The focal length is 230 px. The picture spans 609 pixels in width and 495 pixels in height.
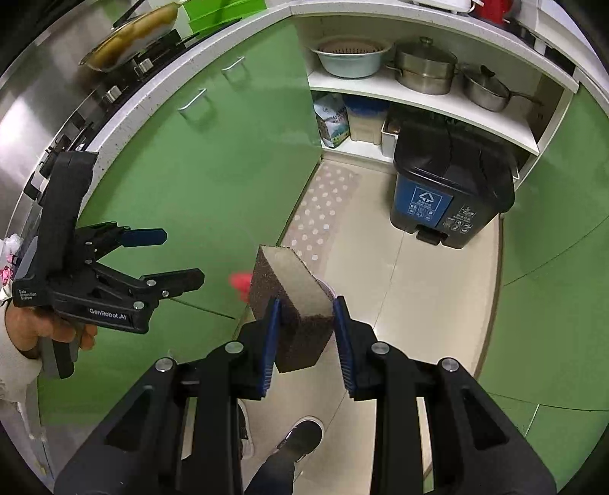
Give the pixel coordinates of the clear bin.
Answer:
[330,289]

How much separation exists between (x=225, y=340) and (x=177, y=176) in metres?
0.603

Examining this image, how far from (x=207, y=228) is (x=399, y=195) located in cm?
60.4

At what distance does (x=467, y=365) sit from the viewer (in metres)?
0.636

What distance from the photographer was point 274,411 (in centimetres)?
70.9

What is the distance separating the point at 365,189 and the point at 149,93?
3.022 ft

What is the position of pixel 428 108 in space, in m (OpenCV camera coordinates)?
(0.423, -0.472, 0.617)

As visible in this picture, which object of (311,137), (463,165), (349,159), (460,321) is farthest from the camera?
(349,159)

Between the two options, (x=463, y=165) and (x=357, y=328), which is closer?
(x=357, y=328)

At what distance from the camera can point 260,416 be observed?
0.706 m

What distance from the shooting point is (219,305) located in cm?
67.5

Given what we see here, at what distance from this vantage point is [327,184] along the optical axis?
1.054 meters

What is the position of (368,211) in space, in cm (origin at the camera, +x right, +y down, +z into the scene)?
(27.0, -14.9, 96.4)

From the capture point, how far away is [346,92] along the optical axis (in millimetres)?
713

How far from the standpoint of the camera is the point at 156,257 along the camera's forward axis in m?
0.402

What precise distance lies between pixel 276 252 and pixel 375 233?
0.825 meters

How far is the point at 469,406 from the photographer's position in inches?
1.80

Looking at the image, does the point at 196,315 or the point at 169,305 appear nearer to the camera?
the point at 169,305
